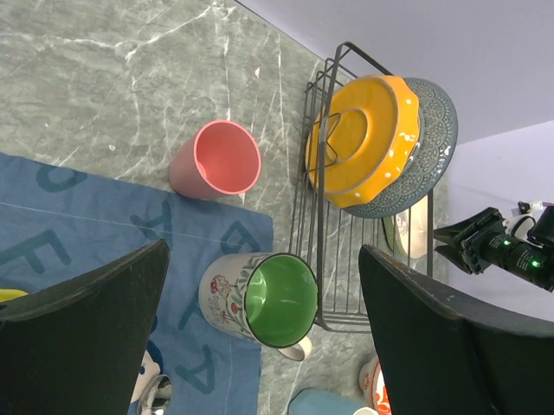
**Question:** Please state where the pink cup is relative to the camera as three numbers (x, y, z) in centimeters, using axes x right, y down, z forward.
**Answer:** (-7.0, -5.6, 41.6)

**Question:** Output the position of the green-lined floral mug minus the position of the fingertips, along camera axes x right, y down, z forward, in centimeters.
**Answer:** (-1.8, 10.0, 30.4)

